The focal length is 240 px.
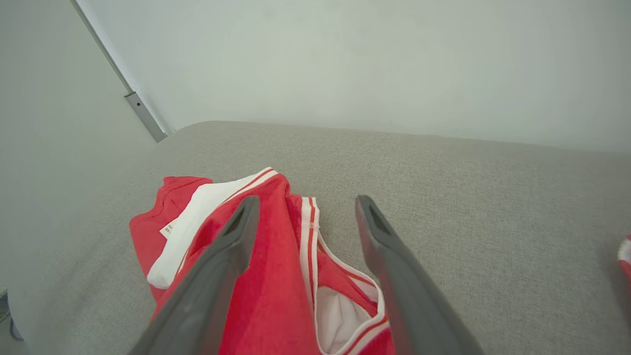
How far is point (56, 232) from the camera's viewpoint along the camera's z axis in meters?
0.380

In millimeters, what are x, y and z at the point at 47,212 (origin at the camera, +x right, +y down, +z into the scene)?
(-831, 114, 715)

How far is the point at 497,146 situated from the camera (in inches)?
12.68

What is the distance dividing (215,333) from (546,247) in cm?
26.7

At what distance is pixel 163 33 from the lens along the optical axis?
0.662m

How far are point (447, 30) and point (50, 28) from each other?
1.044 m

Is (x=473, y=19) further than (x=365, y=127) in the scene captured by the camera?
No

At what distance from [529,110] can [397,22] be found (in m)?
0.275

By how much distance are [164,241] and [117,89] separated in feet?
2.835

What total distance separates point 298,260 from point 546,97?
488 millimetres

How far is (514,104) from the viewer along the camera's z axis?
41.0cm

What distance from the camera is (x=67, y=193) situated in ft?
2.472

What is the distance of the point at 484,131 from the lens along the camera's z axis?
1.518ft

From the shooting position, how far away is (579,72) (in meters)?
0.342

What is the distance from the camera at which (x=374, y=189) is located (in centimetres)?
28.7

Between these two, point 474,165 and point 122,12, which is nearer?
point 474,165

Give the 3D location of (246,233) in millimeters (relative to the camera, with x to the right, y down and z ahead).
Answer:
(-25, 21, 88)

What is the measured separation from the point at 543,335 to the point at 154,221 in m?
0.371

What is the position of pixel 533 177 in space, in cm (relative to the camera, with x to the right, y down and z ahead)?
(24.8, 0.2, 26.4)

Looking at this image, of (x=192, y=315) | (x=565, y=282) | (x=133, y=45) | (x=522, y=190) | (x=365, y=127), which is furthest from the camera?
(x=133, y=45)

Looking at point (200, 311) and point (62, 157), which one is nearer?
point (200, 311)

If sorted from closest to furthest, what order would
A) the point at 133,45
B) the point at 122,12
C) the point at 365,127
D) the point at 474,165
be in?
the point at 474,165 < the point at 365,127 < the point at 122,12 < the point at 133,45

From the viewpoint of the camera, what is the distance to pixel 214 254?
0.076 m
